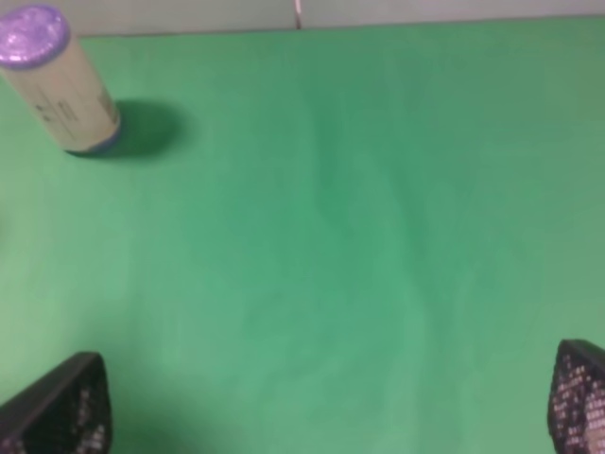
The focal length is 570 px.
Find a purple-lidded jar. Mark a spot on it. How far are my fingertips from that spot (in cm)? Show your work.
Where the fingertips would meet: pixel (322, 377), depth: about 12.0 cm
Purple-lidded jar: pixel (60, 80), depth: about 42.7 cm
Forward = object depth - fingertip depth = 42.7 - 12.0 = 30.7 cm
Right of the fingertips: about -18.3 cm
Down from the fingertips: about -14.2 cm
Distance = sqrt(forward^2 + right^2 + down^2) = sqrt(30.7^2 + (-18.3)^2 + (-14.2)^2) = 38.5 cm
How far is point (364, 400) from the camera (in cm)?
37.8
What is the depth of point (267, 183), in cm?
47.3
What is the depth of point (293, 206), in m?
0.459
